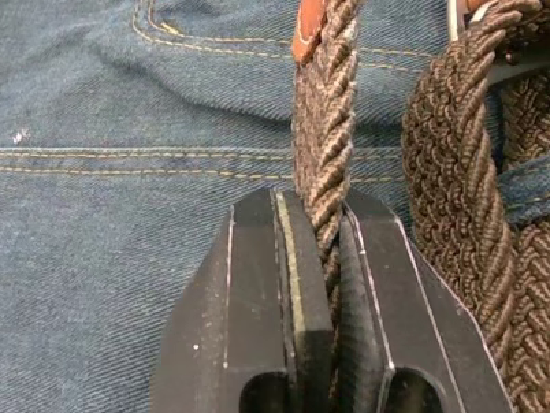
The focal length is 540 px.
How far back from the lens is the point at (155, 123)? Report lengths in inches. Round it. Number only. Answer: 7
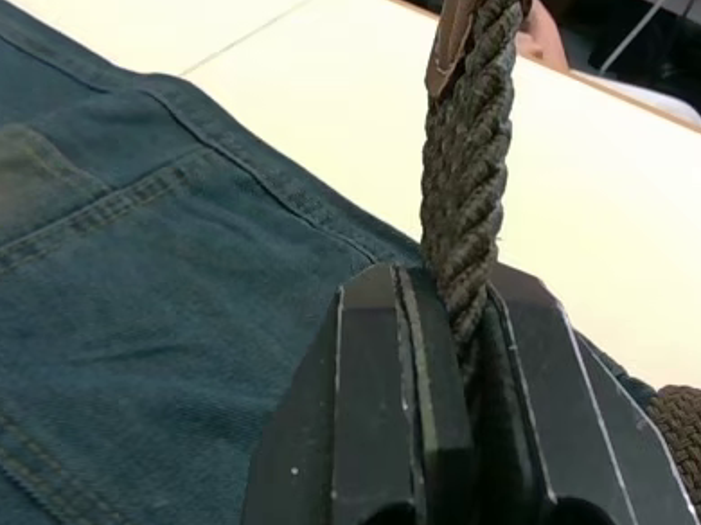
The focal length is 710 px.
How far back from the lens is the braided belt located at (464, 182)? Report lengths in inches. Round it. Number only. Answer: 3
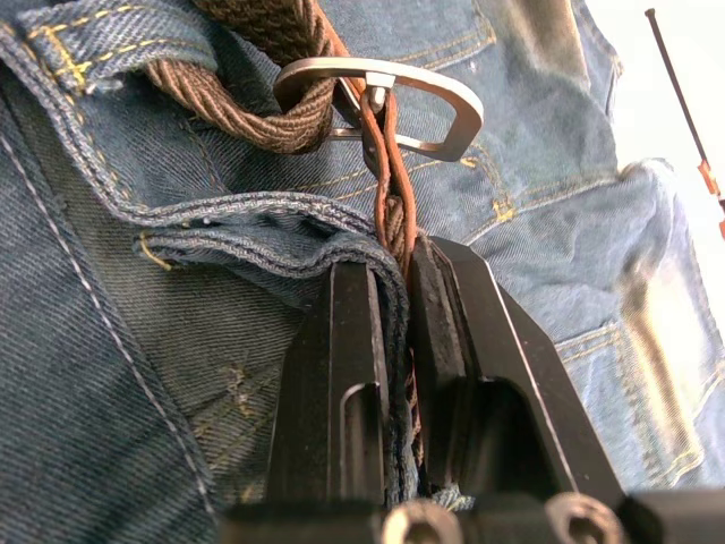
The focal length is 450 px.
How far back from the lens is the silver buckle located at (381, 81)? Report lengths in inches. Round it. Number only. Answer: 3
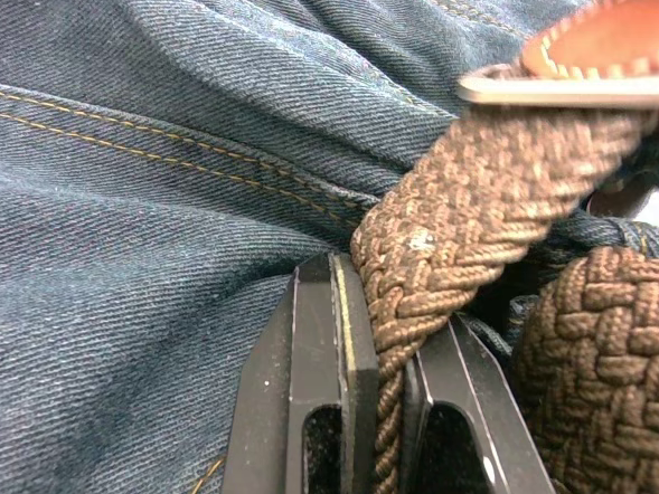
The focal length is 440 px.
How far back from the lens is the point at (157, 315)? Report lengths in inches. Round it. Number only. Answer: 3
